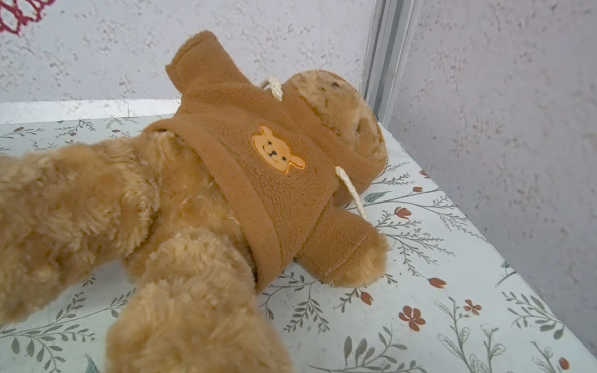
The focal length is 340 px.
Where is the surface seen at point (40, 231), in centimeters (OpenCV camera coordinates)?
(-9.9, 1.6, 12.5)

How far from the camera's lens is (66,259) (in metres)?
0.136

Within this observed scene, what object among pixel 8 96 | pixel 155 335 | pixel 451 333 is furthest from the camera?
pixel 8 96

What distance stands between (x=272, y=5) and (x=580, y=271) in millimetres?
410

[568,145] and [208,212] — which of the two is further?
[568,145]

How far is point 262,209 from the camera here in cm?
19.4

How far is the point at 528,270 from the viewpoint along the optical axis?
1.051 feet

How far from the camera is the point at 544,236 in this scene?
12.03 inches

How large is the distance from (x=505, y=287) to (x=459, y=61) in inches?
9.34

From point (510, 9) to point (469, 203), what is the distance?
173mm

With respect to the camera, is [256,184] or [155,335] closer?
[155,335]

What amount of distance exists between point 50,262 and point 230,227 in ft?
0.275

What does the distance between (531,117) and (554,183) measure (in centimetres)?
5.7

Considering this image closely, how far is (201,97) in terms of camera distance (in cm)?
24.2

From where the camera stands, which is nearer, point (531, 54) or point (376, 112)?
point (531, 54)

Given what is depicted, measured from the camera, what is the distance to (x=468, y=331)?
22.2 centimetres

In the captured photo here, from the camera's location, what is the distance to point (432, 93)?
0.432 m

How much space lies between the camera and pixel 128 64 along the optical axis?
42.9 centimetres

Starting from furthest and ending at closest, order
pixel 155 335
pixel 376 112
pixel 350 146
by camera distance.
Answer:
pixel 376 112 > pixel 350 146 > pixel 155 335

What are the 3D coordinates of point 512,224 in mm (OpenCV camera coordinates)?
(203, 35, 334)

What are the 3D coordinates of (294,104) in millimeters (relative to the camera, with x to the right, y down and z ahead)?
(-4, -53, 247)

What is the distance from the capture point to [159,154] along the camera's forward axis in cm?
18.9

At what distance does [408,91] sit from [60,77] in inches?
17.31
